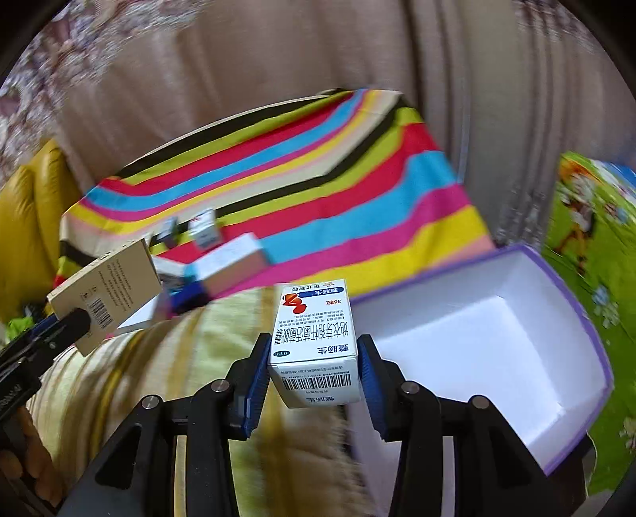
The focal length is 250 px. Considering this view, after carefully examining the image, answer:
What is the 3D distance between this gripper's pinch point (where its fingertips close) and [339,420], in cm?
6.9

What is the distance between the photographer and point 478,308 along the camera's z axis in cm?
31.5

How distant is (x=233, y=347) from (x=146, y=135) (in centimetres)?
74.3

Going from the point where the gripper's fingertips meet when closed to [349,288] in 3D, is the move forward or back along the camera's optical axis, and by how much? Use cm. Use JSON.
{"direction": "forward", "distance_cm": 13.2}

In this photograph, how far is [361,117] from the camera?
46.7cm

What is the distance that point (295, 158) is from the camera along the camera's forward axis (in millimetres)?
545

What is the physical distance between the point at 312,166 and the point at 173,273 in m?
0.36

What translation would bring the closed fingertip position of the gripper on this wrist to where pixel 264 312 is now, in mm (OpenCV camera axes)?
(-41, -6, 66)

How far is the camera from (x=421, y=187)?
0.29 m

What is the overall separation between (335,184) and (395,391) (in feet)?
1.31

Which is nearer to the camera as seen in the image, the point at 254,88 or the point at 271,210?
the point at 271,210

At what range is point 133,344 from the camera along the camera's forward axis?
18.9 cm

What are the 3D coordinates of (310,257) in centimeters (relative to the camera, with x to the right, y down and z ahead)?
(-0.4, -2.1, 30.5)

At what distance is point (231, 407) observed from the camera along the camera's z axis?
6.9 centimetres

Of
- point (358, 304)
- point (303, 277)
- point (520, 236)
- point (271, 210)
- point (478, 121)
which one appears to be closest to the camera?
point (358, 304)

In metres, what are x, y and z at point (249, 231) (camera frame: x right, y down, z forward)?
(-0.102, -0.069, 0.375)

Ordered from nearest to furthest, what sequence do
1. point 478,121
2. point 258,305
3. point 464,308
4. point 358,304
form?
point 258,305 < point 358,304 < point 464,308 < point 478,121

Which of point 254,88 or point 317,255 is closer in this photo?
point 317,255

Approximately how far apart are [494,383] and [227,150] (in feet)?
2.61

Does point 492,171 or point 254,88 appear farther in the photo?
point 492,171

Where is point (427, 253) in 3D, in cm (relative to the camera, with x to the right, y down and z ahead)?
(13.2, -2.5, 26.2)

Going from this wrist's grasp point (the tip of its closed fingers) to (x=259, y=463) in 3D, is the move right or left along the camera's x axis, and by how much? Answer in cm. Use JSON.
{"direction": "left", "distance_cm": 3.0}

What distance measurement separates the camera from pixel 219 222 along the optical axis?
414 millimetres

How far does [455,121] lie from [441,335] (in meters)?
0.58

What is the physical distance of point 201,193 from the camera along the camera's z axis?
0.55 m

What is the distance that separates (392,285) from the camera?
0.25 m

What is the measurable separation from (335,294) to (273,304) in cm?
8.4
